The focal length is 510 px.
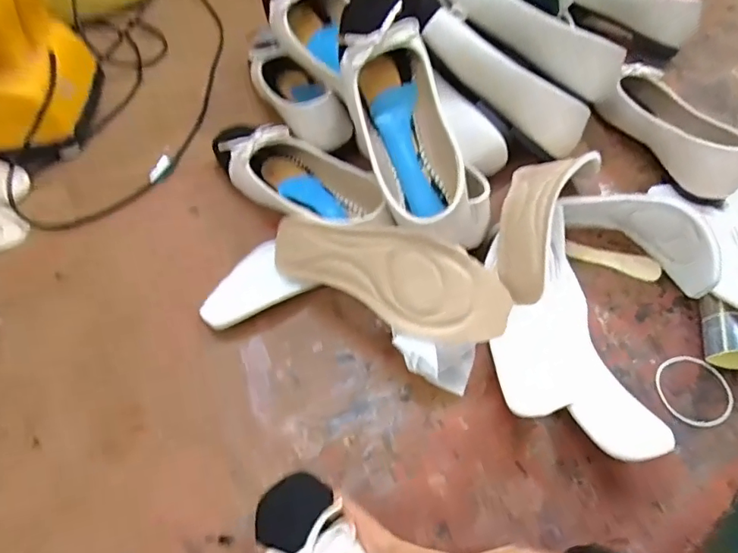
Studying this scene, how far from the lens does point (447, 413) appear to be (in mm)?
431

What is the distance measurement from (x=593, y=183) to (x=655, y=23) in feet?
1.072

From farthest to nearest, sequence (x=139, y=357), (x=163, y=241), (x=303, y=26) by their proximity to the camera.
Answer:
(x=303, y=26)
(x=163, y=241)
(x=139, y=357)

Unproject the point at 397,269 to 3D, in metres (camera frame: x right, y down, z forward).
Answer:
(0.024, -0.006, 0.432)

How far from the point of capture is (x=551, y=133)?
55.0cm

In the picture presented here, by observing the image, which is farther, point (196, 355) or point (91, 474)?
point (196, 355)

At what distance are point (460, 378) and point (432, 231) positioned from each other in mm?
131

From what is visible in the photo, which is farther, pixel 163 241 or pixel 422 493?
pixel 163 241

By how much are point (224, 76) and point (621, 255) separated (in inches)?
22.62

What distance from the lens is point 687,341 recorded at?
1.507 ft

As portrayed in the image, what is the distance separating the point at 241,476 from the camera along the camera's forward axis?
1.341 ft

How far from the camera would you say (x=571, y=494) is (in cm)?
39.5

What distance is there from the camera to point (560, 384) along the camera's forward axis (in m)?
0.420

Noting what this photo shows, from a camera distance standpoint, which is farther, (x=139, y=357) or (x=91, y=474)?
(x=139, y=357)

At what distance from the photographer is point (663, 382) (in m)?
0.441

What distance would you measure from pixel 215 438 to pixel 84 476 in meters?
0.103

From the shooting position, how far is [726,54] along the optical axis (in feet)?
2.316

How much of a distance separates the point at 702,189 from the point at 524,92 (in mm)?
225

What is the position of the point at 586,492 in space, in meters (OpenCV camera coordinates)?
(0.173, 0.172, 0.395)

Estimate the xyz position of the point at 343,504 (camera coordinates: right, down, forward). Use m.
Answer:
(-0.017, 0.157, 0.349)

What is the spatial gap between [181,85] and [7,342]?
0.412 meters

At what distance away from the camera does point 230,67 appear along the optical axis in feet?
2.416

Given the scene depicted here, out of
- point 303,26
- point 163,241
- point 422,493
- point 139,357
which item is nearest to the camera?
point 422,493
